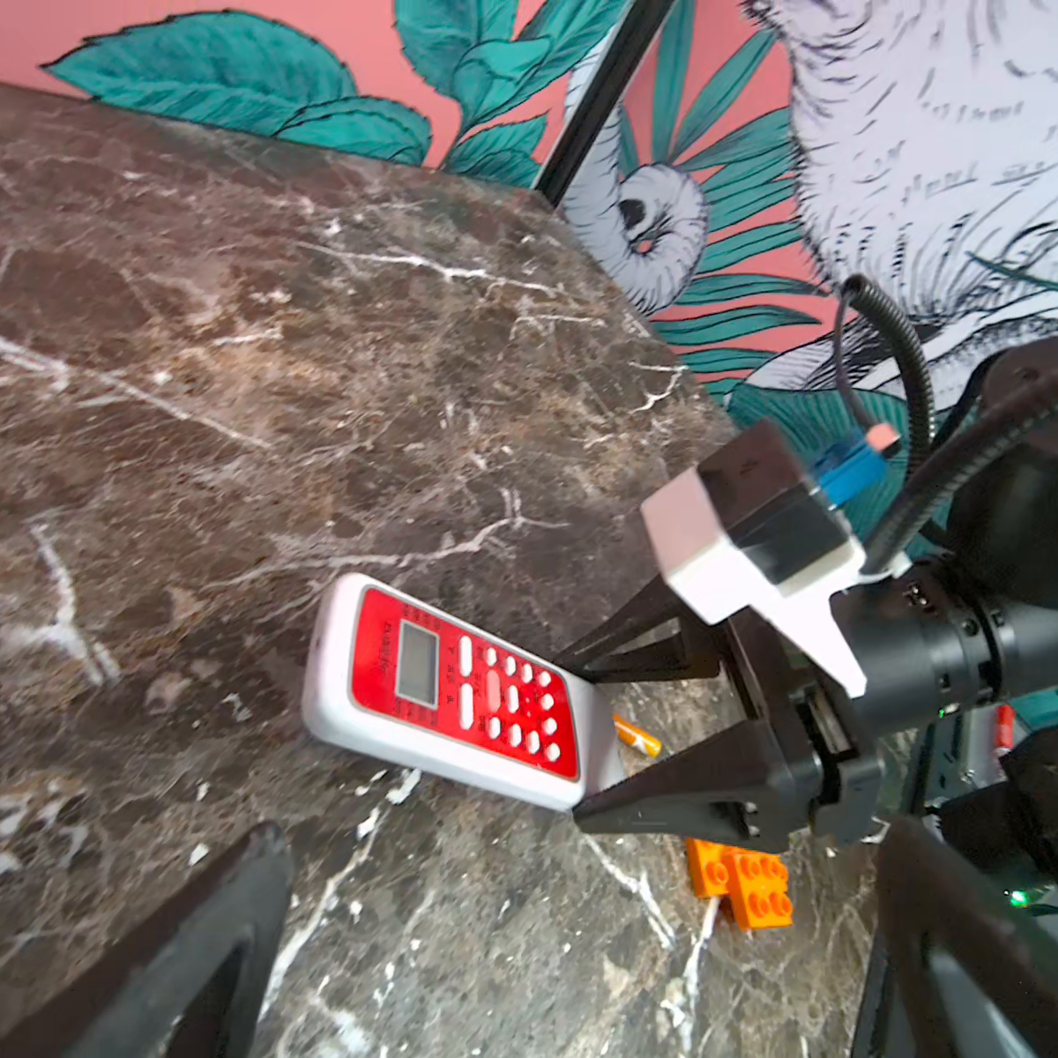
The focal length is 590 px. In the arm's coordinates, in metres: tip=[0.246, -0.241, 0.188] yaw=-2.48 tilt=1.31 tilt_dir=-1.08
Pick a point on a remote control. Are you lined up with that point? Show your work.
Remote control: pixel (456, 697)
Going straight down, the gripper lands at: (283, 1017)
Offset right in the picture ≈ 0.009 m
Offset up in the picture ≈ 0.069 m
Picture right, in the arm's axes = (cos(yaw), sin(yaw)) = (cos(-2.48), sin(-2.48)) = (-0.789, -0.614)
Picture up, in the arm's axes = (-sin(yaw), cos(yaw)) = (0.614, -0.789)
Move = offset right × picture right + offset up × picture up = 0.009 × (-0.789, -0.614) + 0.069 × (0.614, -0.789) = (0.035, -0.060) m
Goal = tip + move = (0.246, -0.241) + (0.035, -0.060) = (0.281, -0.301) m
Distance to move = √(0.035² + (-0.060)²) = 0.069 m
Lined up (within 0.02 m)? 0.069 ≥ 0.02, so no
